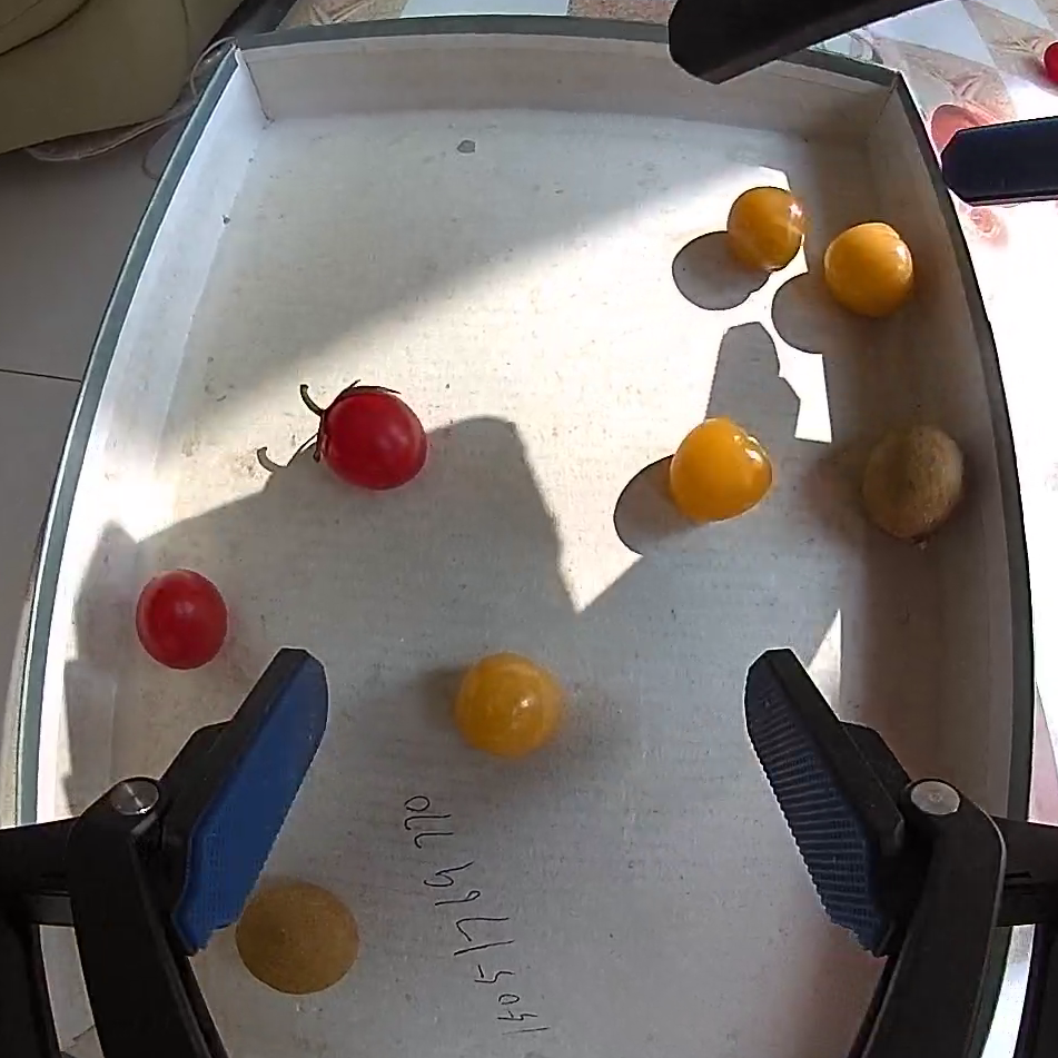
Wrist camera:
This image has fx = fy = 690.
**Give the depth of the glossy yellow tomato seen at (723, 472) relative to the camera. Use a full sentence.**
From where the picture was taken, the glossy yellow tomato seen at (723, 472) is about 0.137 meters away.

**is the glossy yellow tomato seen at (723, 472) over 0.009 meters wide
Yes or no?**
yes

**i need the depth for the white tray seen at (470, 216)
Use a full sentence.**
From the viewpoint of this photo, the white tray seen at (470, 216) is 0.180 meters away.

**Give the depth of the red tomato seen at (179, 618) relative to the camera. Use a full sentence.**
The camera sees the red tomato seen at (179, 618) at a depth of 0.129 meters.

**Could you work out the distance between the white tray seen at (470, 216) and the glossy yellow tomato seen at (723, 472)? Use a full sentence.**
The 3D distance between the white tray seen at (470, 216) and the glossy yellow tomato seen at (723, 472) comes to 0.100 meters.

